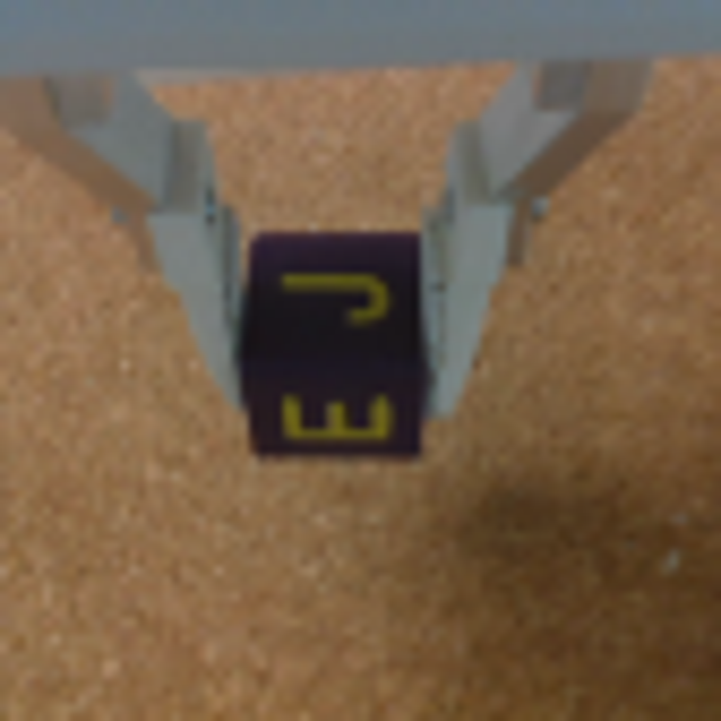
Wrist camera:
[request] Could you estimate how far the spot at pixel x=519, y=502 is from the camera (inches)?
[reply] 10.1 inches
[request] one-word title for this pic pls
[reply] Grip
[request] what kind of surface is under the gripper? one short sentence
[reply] It's a speckled tan-brown surface that looks like cork.
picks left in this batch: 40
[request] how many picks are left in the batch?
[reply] 40 picks left
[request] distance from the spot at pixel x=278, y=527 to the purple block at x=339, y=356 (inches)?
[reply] 4.2 inches
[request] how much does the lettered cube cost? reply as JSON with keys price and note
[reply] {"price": null, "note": "can't tell the price from a photo"}
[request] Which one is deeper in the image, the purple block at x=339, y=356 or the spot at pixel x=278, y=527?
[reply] the spot at pixel x=278, y=527
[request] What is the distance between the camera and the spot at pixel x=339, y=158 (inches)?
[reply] 13.5 inches
